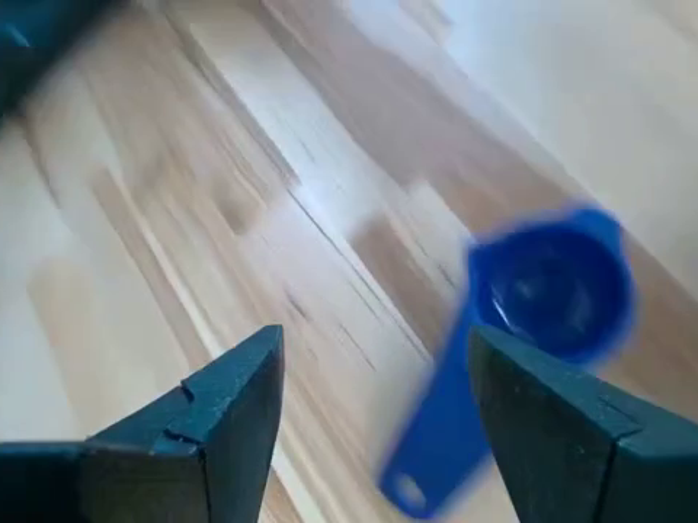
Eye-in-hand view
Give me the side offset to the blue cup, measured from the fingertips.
Roughly 0.070 metres to the right.

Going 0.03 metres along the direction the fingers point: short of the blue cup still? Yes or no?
yes

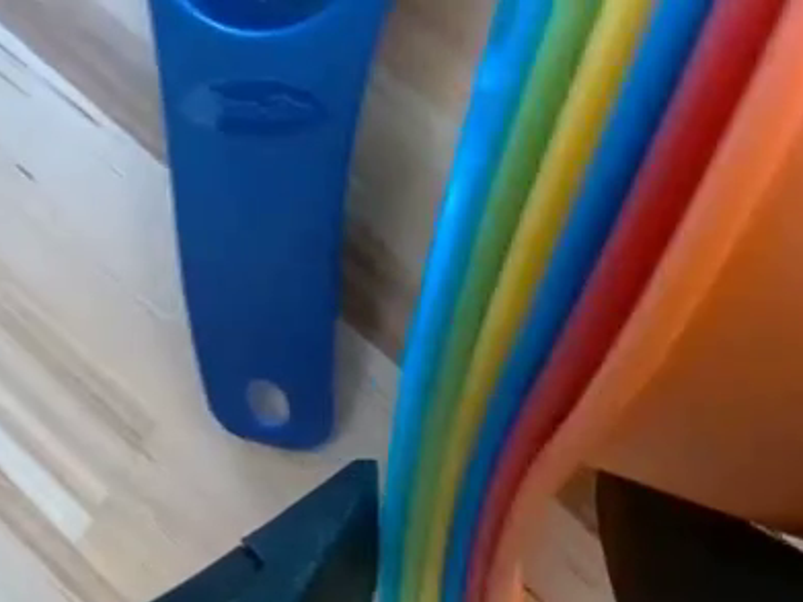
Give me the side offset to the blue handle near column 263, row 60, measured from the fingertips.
Roughly 0.033 metres to the left.

